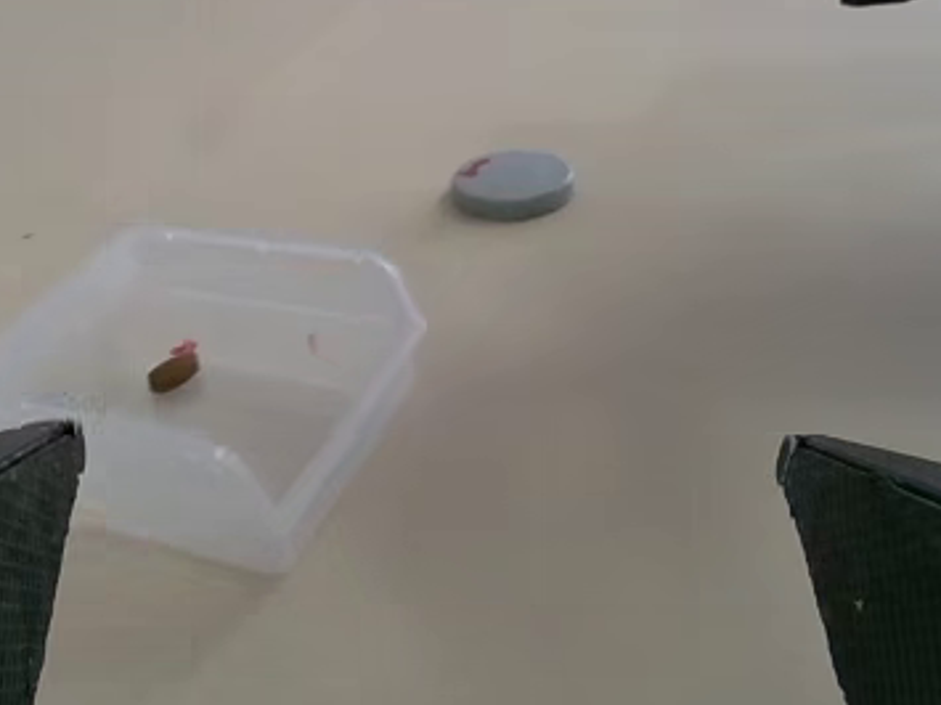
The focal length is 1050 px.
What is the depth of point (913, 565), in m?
0.080
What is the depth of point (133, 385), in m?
0.361
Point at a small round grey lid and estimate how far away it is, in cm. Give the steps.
Pixel: (515, 181)
Endpoints: (451, 186), (571, 186)
Apparent span = 571 - 451 = 120 px
Actual span ≈ 5.1 cm
Distance from the camera = focal length × actual span / apparent span = 1050 × 5.1 / 120 = 44.6 cm
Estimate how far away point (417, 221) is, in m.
0.452
